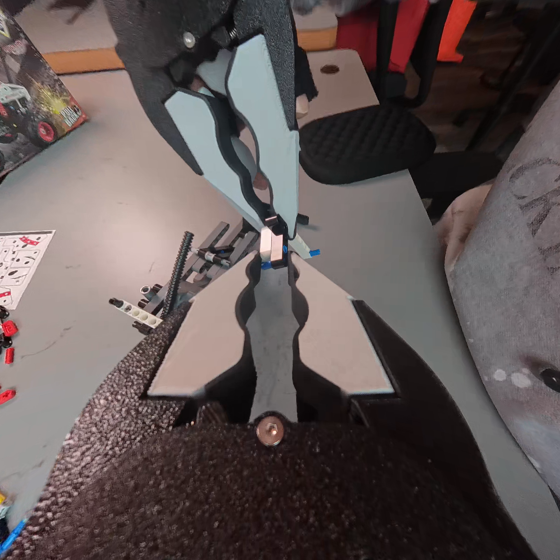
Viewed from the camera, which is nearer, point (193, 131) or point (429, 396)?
point (429, 396)

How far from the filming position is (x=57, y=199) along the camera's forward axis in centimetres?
32.4

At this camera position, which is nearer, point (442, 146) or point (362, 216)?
point (362, 216)

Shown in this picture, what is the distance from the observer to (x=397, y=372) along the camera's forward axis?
69mm

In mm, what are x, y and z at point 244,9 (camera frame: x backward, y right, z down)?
(-105, -16, -120)

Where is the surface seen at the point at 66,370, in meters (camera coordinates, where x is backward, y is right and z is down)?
(-0.217, -0.197, 0.084)

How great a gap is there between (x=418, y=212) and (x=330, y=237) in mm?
111

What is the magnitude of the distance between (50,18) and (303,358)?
3.219 feet

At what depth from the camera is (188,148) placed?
14.2 centimetres

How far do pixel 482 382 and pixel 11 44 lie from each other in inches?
25.91

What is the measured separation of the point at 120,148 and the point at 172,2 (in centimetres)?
34.2

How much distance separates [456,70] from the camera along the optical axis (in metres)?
1.748

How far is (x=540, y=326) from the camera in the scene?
152 millimetres

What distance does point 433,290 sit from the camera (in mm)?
233

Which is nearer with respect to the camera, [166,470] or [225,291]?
[166,470]

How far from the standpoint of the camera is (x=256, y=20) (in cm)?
10.5

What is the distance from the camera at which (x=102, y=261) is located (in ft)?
0.892
